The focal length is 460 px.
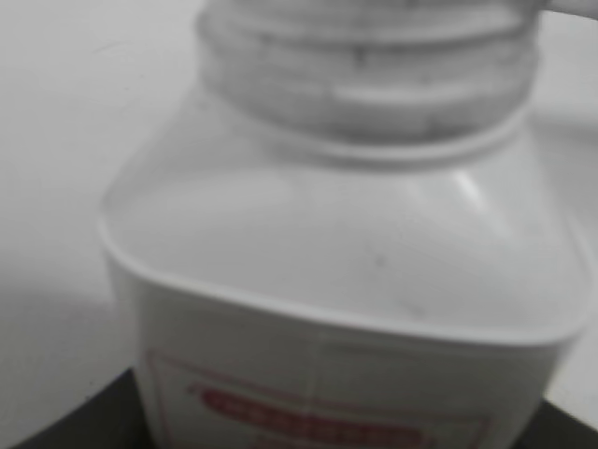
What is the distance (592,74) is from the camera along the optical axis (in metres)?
0.326

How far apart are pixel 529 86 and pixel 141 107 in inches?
9.53

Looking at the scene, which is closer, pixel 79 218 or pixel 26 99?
pixel 79 218

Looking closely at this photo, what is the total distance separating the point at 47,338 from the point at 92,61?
183mm

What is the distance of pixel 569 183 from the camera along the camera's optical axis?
0.212 meters

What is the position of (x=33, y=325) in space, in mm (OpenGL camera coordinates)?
(-73, -32, -128)

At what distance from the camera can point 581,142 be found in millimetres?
244

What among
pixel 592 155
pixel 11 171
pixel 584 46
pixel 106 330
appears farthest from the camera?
pixel 584 46

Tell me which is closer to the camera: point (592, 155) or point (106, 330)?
point (106, 330)

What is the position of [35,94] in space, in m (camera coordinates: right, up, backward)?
(-0.127, 0.055, -0.224)

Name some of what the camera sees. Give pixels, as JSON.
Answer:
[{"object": "bottle", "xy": [347, 281]}]

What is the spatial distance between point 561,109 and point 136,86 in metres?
0.242

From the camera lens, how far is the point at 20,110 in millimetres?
211

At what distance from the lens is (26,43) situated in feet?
0.879

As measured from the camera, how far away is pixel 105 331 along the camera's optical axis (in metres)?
0.128

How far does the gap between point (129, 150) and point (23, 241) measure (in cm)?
6.1

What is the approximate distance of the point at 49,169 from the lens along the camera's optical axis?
0.181 metres

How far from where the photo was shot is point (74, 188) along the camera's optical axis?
0.569 feet
